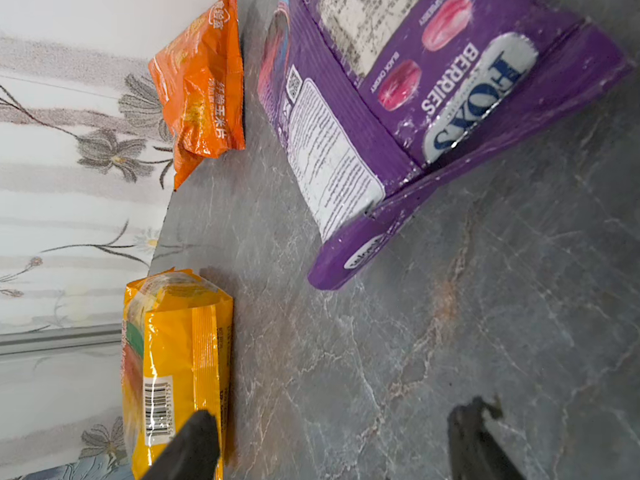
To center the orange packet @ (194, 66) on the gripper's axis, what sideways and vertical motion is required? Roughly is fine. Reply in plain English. Just 11 centimetres to the left and 2 centimetres up.
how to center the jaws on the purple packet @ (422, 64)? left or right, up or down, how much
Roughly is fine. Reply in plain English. Slide 3 centimetres to the right and 6 centimetres up.
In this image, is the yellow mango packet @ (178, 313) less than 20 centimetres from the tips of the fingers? No.
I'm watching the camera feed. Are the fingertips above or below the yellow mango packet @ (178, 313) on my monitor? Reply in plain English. In the frame, the fingertips are below the yellow mango packet @ (178, 313).
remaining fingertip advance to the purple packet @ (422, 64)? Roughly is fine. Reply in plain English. Around 8 centimetres forward.
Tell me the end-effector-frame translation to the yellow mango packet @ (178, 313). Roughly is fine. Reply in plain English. Measured from the fingertips in the gripper frame, the yellow mango packet @ (178, 313) lies 11 centimetres to the left, 12 centimetres down and 18 centimetres forward.
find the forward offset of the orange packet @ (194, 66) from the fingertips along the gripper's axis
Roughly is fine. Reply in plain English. It's 30 centimetres.
